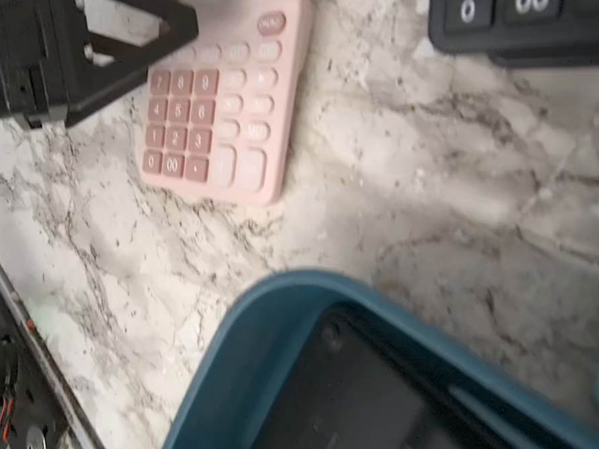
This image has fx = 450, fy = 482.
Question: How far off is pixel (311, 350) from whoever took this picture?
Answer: I'd say 0.233 m.

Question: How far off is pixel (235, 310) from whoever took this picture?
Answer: I'd say 0.198 m.

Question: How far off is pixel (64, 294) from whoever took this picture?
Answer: I'd say 0.357 m.

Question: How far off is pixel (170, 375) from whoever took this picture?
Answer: I'd say 0.295 m.

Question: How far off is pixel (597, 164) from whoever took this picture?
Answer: I'd say 0.209 m.

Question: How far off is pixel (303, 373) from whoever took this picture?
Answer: I'd say 0.233 m.

